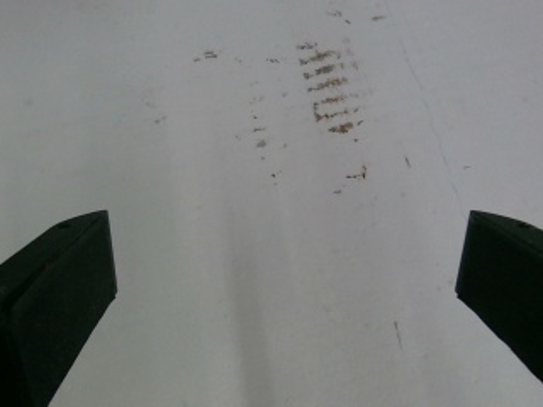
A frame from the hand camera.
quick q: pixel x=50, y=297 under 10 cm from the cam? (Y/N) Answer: Y
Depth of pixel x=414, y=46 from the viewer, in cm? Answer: 26.9 cm
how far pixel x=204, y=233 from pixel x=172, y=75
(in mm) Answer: 111 mm
